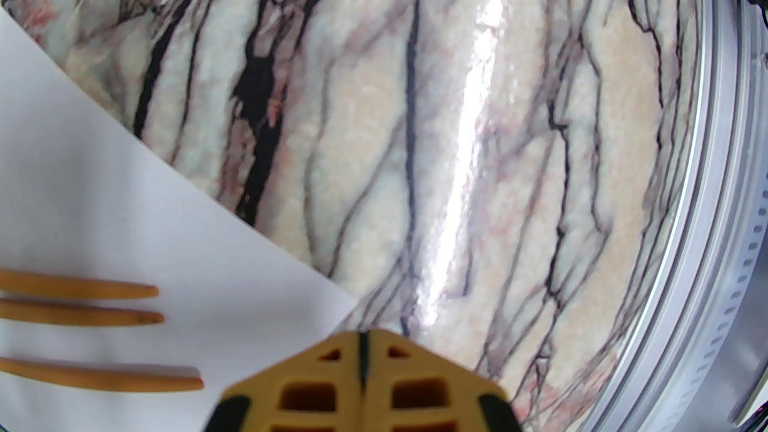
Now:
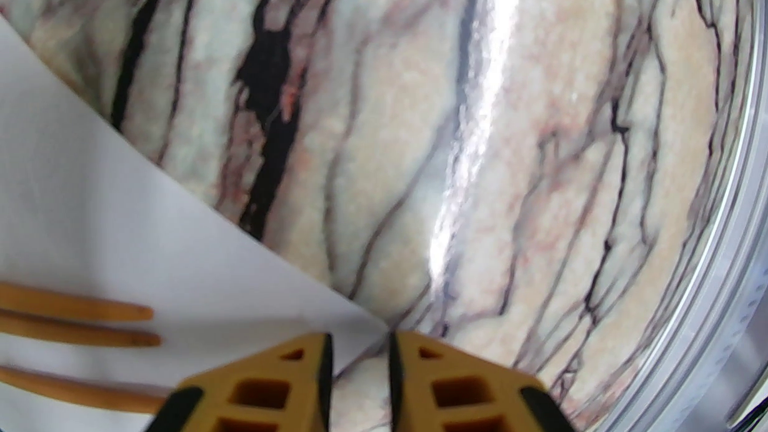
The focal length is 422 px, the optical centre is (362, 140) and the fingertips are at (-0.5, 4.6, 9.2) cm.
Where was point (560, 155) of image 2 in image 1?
[502, 150]
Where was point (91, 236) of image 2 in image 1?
[109, 225]
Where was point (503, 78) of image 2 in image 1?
[446, 87]
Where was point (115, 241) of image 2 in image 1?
[130, 229]
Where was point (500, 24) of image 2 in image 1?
[441, 44]
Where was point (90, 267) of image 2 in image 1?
[105, 253]
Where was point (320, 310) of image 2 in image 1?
[303, 288]
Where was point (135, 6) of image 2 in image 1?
[153, 39]
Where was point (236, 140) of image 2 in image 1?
[233, 143]
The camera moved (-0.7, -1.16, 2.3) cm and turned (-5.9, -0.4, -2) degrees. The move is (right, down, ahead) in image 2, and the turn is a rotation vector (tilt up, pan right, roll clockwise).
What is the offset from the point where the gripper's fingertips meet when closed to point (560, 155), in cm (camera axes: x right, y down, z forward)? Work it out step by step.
In image 1: (502, 150)
Lens distortion: too large to triangulate
Estimated depth ≈ 9.6 cm
Right of the camera ≈ 5.0 cm
Down from the camera ≈ 0.4 cm
From the fingertips = (right, down, depth) − fingertips = (5.0, 0.4, 9.6) − (-0.5, 4.6, 9.2) = (5.5, -4.2, 0.4) cm
Between the fingers? no
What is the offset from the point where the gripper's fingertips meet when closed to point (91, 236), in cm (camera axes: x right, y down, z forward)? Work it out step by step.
In image 1: (109, 225)
Lens distortion: too large to triangulate
Estimated depth ≈ 8.4 cm
Right of the camera ≈ -6.7 cm
Down from the camera ≈ 2.4 cm
From the fingertips = (right, down, depth) − fingertips = (-6.7, 2.4, 8.4) − (-0.5, 4.6, 9.2) = (-6.2, -2.2, -0.8) cm
Between the fingers? no
